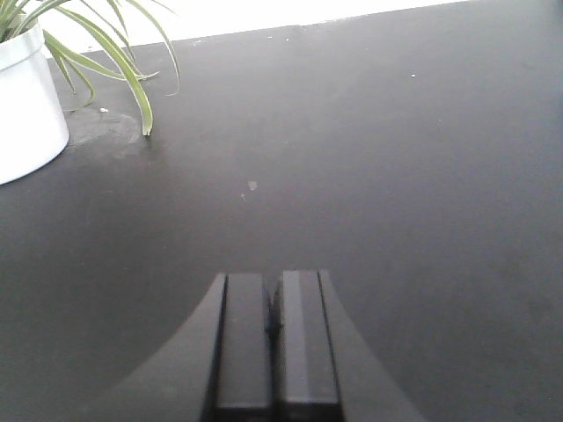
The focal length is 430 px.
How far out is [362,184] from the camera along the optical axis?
1.226ft

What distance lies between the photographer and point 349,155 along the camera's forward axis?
1.352ft

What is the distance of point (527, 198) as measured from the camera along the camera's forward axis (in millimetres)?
331

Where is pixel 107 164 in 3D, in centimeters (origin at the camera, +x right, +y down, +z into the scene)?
(-17.3, -2.9, 46.1)

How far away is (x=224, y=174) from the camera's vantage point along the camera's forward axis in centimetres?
41.7

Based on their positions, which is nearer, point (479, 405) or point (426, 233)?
point (479, 405)

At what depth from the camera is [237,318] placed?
99mm

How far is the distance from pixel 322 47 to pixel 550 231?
0.448 metres

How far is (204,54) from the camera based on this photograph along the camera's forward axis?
2.325ft

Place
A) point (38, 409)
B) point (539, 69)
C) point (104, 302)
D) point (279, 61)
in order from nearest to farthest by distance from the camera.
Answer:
1. point (38, 409)
2. point (104, 302)
3. point (539, 69)
4. point (279, 61)

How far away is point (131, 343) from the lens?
0.902 ft

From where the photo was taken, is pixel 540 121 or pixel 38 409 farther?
pixel 540 121

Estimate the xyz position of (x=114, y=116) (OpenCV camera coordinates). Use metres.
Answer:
(-0.201, -0.097, 0.560)

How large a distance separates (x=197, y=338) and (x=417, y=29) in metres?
0.683

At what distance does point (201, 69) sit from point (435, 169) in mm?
411

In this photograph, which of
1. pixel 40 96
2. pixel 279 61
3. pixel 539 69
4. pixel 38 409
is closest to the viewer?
pixel 38 409

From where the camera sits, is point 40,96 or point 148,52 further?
point 148,52

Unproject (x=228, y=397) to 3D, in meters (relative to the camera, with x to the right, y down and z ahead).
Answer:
(-0.008, 0.037, 0.079)

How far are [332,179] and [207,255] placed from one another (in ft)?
0.430

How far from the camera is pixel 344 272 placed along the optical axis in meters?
0.298

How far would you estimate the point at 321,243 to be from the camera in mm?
324

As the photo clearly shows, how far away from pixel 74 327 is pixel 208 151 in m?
0.222

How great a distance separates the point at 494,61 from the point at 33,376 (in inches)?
22.31
